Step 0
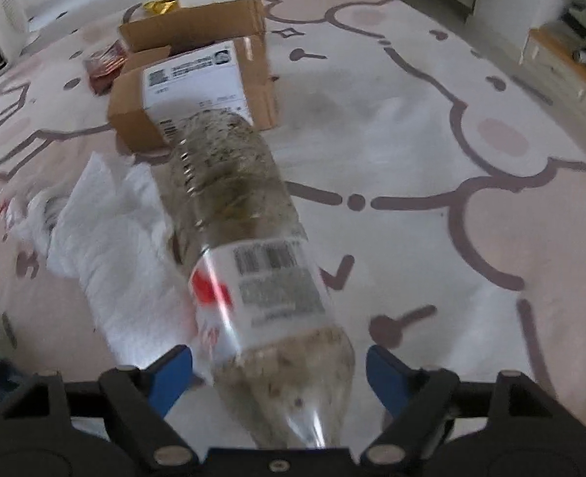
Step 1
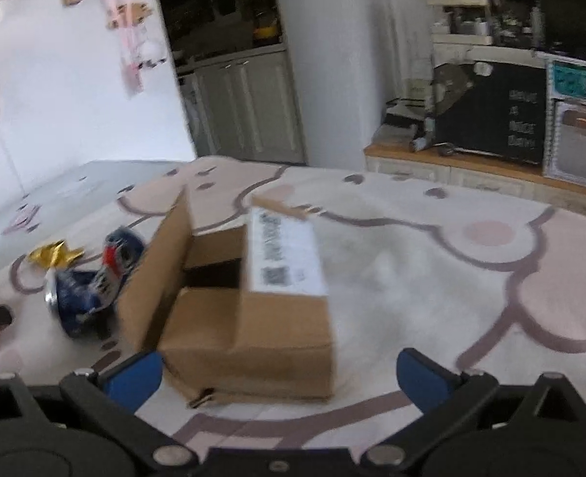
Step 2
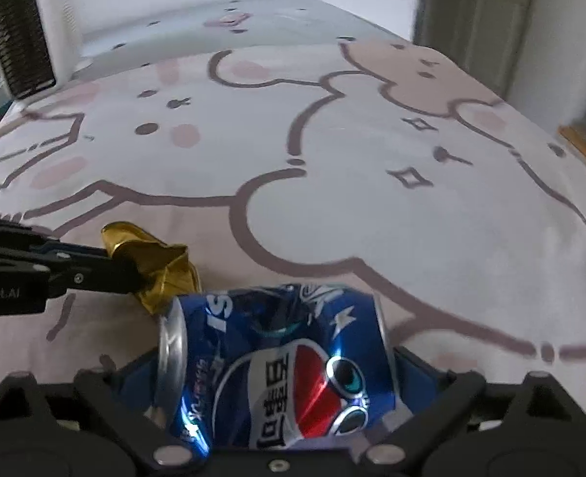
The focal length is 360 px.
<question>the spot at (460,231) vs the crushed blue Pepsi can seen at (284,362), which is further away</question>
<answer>the spot at (460,231)</answer>
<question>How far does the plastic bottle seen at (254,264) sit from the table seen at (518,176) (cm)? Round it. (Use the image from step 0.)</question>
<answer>About 23 cm apart.</answer>
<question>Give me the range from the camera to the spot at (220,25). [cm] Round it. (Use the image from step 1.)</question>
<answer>Around 264 cm.</answer>
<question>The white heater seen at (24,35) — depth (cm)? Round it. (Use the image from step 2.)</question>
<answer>Somewhere near 32 cm.</answer>
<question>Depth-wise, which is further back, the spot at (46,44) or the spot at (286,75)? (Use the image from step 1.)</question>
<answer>The farther one is the spot at (286,75).</answer>
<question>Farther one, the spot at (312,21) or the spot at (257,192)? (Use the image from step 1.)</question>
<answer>That's the spot at (312,21).</answer>
